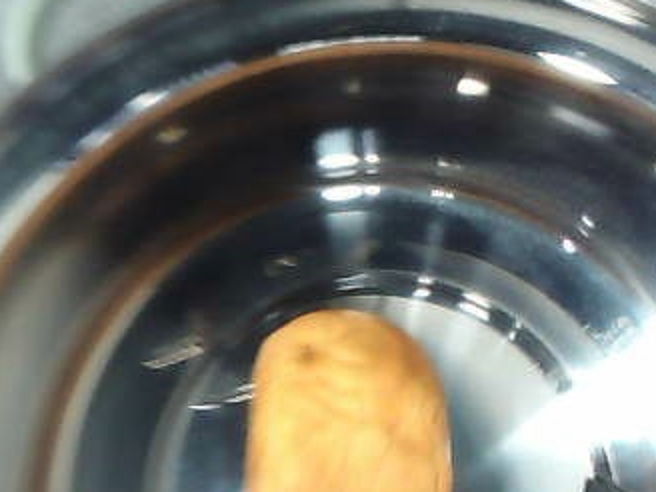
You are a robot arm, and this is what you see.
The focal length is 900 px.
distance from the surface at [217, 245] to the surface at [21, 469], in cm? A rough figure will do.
8
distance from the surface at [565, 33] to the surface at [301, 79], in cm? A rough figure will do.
6
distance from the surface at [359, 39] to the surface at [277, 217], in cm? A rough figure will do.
6
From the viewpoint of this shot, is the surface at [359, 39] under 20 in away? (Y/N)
Y
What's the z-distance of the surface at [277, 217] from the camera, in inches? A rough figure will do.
10
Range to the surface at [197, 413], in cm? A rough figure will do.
27
